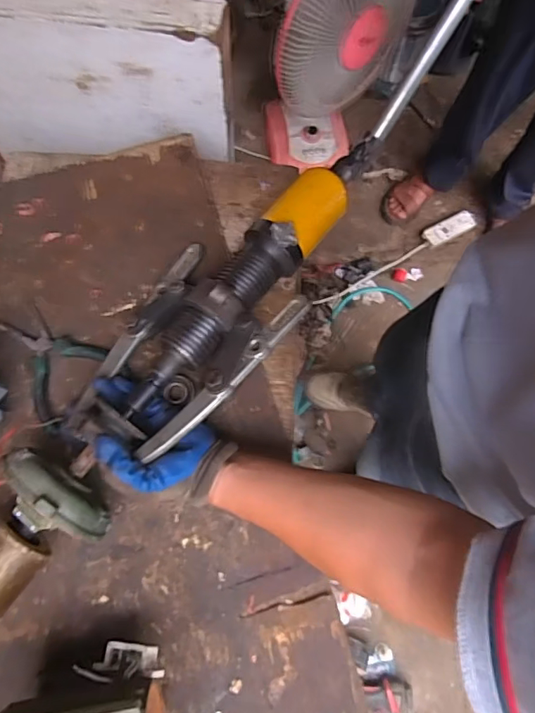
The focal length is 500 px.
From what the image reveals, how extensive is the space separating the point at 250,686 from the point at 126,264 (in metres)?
0.462

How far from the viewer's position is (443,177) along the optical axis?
1.301m

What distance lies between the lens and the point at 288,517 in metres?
0.422

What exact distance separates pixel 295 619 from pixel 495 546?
0.935 feet

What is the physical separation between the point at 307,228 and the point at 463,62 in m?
1.262

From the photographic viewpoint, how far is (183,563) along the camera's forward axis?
0.521 metres

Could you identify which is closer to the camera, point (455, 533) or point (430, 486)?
point (455, 533)

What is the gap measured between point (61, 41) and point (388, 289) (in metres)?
1.098

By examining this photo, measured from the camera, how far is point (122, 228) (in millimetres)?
593

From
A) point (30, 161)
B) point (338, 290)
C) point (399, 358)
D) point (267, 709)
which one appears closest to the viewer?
point (267, 709)

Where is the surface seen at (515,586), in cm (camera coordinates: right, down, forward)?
(12.8, 11.9, 26.4)

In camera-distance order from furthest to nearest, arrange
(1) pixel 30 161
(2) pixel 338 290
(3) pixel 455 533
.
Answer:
(2) pixel 338 290 > (1) pixel 30 161 > (3) pixel 455 533

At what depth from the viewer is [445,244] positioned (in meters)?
1.424

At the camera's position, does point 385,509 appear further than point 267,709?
No

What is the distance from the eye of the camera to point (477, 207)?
1401mm

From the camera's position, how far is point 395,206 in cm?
139.9

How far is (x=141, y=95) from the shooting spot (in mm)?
618

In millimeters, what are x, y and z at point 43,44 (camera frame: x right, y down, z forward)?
(-260, -362, 561)

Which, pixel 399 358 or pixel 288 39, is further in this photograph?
pixel 288 39

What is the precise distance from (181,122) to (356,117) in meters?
1.006

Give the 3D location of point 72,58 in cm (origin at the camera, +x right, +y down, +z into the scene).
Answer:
(-23.2, -35.5, 57.5)

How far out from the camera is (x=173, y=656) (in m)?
0.502

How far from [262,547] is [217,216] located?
38.4cm
